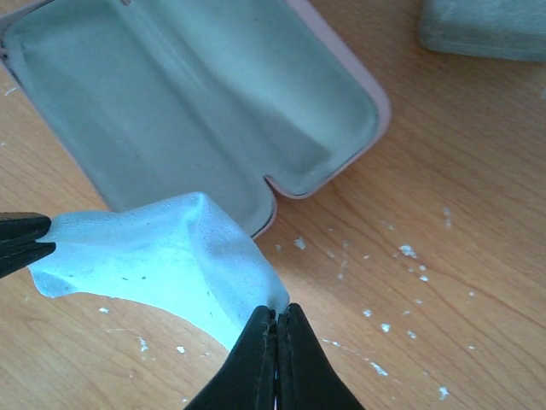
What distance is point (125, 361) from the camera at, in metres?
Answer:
About 0.215 metres.
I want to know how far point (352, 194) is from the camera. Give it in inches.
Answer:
About 6.9 inches.
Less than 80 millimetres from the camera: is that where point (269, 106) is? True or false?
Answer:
False.
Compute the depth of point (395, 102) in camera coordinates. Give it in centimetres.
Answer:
About 16.7 centimetres.
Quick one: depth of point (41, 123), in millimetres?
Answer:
About 209 millimetres.
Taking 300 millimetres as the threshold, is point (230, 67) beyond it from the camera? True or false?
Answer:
False.
